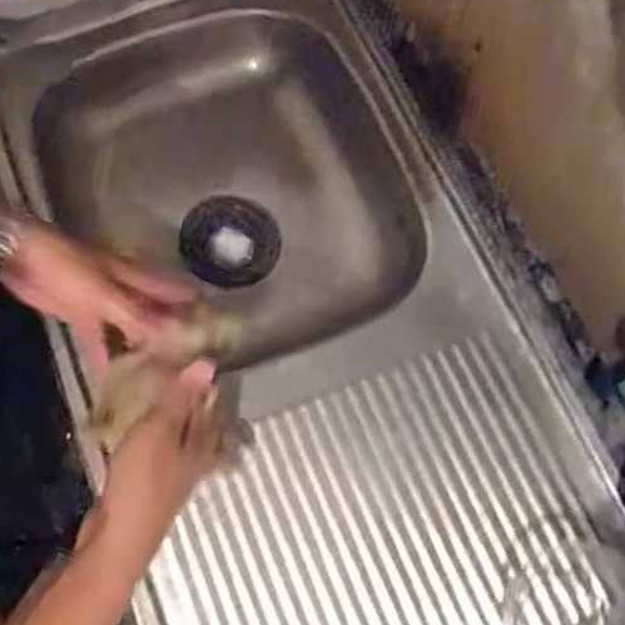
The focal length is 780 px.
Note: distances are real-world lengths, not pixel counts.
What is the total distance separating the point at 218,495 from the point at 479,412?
0.240 metres

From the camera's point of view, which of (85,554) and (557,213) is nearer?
(85,554)

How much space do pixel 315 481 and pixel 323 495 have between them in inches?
0.53

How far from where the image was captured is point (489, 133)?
0.790 m

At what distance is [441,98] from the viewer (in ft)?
2.703

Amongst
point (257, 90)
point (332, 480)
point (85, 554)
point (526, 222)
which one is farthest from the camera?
point (257, 90)

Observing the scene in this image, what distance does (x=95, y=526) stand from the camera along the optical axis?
50.8cm

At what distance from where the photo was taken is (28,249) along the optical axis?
0.549 m

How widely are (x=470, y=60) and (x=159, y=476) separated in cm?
51.3

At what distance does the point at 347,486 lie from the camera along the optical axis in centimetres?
70.6

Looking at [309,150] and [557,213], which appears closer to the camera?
[557,213]

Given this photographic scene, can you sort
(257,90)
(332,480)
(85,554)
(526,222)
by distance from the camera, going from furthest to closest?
(257,90), (526,222), (332,480), (85,554)

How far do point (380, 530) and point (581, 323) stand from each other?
0.851 feet

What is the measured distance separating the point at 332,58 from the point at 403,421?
0.394m

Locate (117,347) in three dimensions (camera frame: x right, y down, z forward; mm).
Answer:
(-166, 28, 645)

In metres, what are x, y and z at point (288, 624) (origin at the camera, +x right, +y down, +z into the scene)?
(-0.025, 0.250, 0.667)

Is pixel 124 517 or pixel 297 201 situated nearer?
pixel 124 517

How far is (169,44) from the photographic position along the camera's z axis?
0.834m

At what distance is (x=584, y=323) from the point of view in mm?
756

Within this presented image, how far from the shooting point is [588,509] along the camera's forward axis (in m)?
0.714

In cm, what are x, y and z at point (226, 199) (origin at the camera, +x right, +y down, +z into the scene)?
(-10.1, -13.1, 87.8)

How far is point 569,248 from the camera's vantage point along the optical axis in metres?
0.758

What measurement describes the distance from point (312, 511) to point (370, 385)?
0.393 ft
